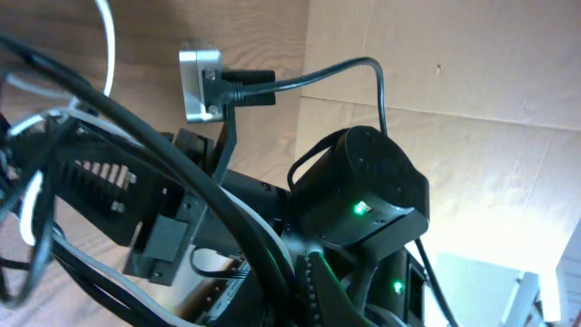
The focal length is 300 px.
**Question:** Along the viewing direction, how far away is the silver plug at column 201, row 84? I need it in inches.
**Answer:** Depth: 6.3 inches.

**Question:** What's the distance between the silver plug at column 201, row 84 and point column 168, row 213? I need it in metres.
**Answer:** Best guess: 0.071 metres.

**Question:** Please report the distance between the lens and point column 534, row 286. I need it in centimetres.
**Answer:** That's 323.9 centimetres.

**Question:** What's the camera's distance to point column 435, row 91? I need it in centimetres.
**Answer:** Point column 435, row 91 sits about 77.6 centimetres away.

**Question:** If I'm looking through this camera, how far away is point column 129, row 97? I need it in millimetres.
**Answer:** Point column 129, row 97 sits about 306 millimetres away.

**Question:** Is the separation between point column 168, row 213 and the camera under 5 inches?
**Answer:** No

